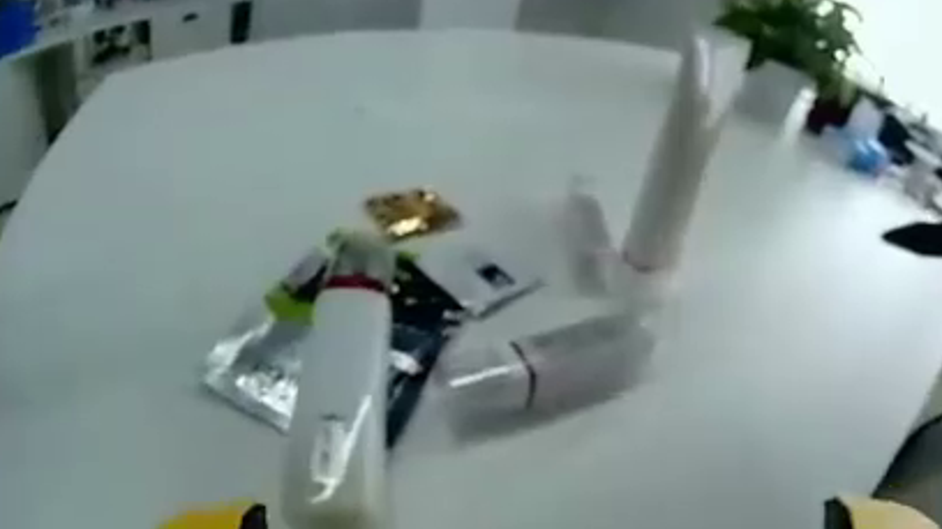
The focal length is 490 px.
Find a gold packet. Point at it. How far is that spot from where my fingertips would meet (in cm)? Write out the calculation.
Where the fingertips would meet: at (519, 488), depth ≈ 12.4 cm
Gold packet: at (407, 213), depth ≈ 37.4 cm
Forward = object depth - fingertip depth = 37.4 - 12.4 = 25.0 cm
Right of the fingertips ≈ -9.3 cm
Down from the fingertips ≈ -11.7 cm
Distance = √(forward² + right² + down²) = √(25.0² + (-9.3)² + (-11.7)²) = 29.1 cm
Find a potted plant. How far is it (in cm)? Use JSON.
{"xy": [797, 31], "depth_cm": 78.8}
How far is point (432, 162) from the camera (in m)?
0.448
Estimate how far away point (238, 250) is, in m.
0.305
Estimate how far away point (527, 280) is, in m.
0.329
